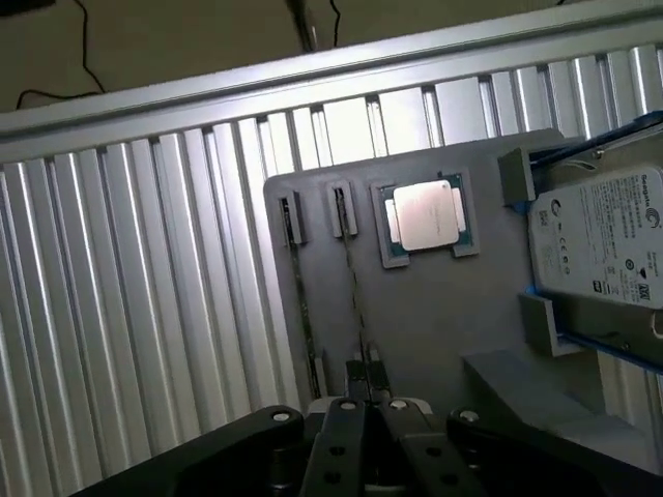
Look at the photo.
Estimate, in the real 3D scene, the distance from point (70,301) to point (337,290). 19.9 cm
Guess how far point (16,297) is from the lens. 30.3 cm
How far would I have to move to get from point (16,297) to point (536,334) in a straight line? 37.0 cm
Give an estimate of the distance between point (94,215) and point (312,103). 17.9 cm
As seen in the photo, which lies farther from the camera: point (94,215) or point (536,334)? point (94,215)
How far off is point (482,308) from whoever took this picture? 27.7 cm
How far from the camera would you say point (337,290) is? 28.1 cm
Depth of point (70,301) from the viewer? 30.0 cm
